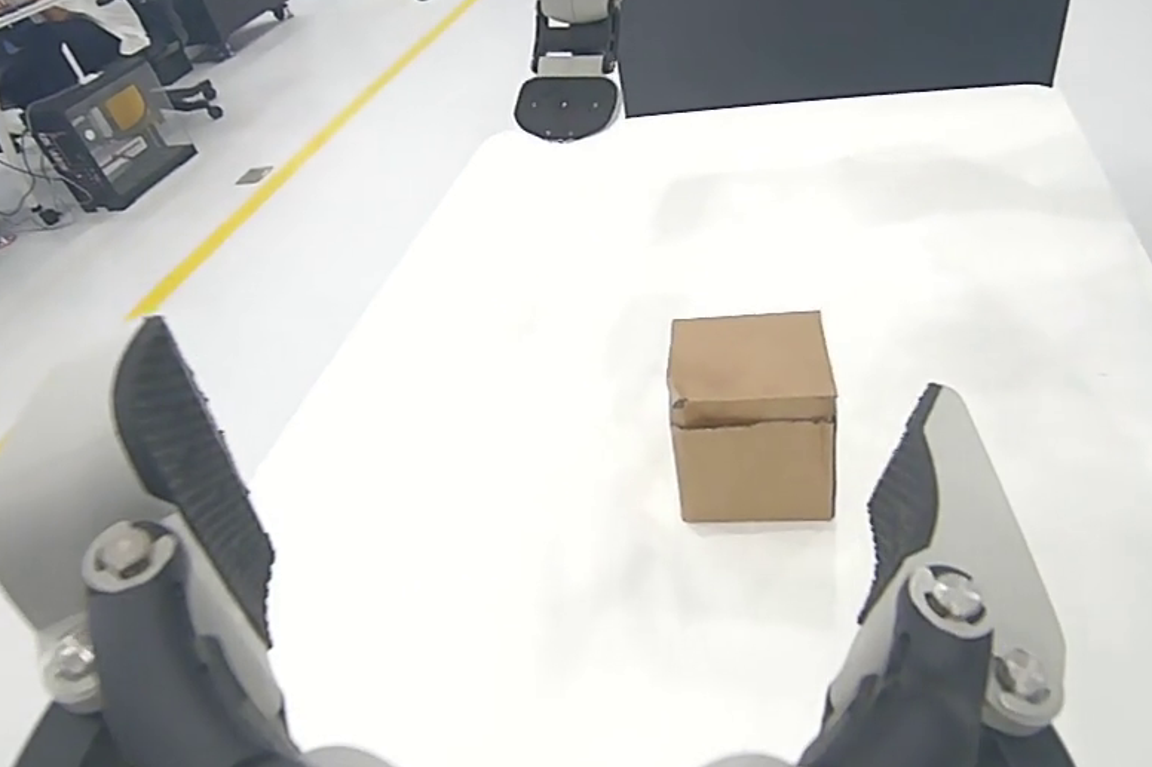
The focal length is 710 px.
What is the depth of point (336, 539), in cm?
45.4
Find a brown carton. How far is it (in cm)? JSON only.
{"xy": [753, 389], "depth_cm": 33.9}
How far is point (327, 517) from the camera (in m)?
0.47
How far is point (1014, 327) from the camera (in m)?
0.45
